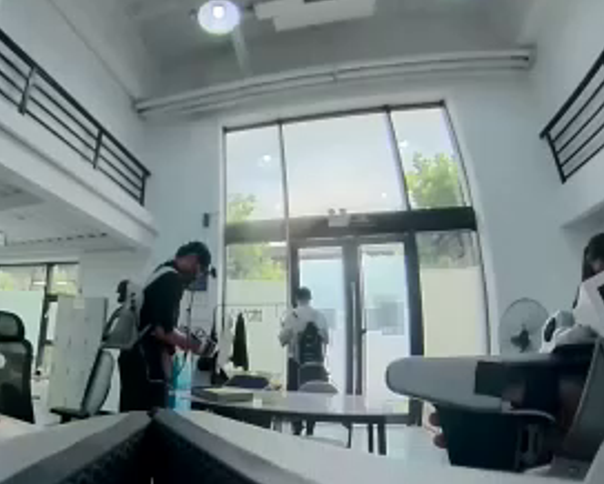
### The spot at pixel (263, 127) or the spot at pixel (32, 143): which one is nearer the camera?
the spot at pixel (32, 143)

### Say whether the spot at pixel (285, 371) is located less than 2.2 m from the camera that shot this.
no

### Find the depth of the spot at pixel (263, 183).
5.02 m

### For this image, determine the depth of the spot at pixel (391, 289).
4.76 m

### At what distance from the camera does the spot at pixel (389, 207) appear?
4.95 m

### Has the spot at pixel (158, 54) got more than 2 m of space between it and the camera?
yes

